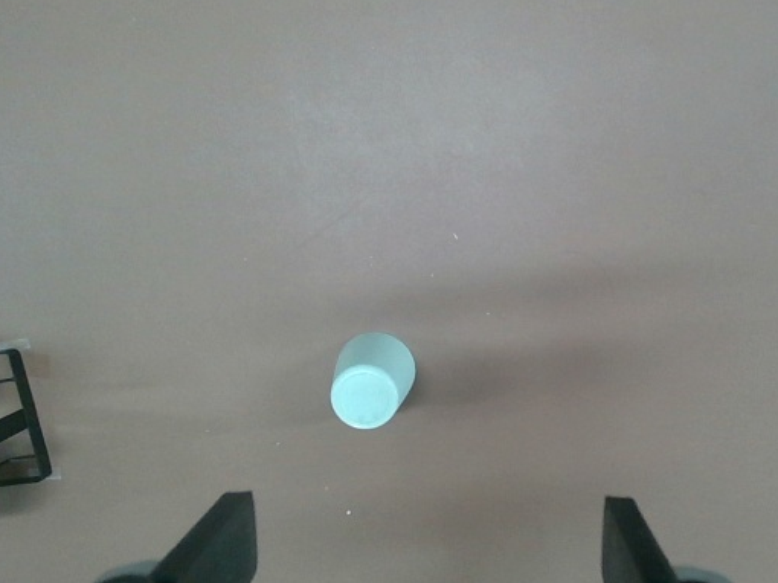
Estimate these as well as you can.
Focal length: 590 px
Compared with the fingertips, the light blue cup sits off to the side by 6.8 centimeters to the left.
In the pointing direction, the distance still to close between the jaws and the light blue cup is 33.0 centimeters.
